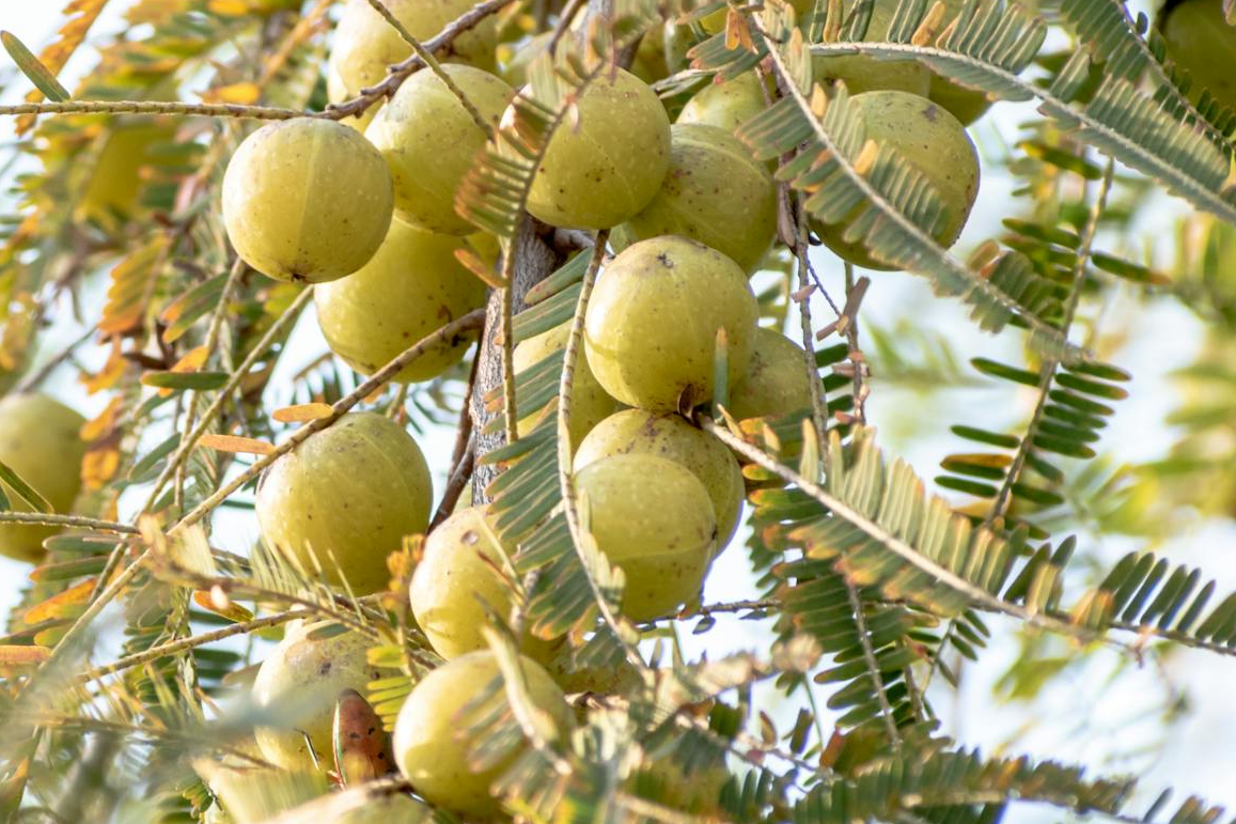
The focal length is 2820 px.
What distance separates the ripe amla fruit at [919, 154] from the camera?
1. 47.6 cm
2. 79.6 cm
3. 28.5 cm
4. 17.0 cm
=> 1.
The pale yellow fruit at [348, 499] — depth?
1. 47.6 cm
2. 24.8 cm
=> 1.
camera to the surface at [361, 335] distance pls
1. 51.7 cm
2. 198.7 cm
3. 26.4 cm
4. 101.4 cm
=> 1.
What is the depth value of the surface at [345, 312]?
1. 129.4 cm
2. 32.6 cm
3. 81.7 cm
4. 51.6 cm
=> 4.
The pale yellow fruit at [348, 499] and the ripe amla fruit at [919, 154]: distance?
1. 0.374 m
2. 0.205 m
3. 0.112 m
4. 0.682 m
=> 3.
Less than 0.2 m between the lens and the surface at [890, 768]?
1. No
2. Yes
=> 1.
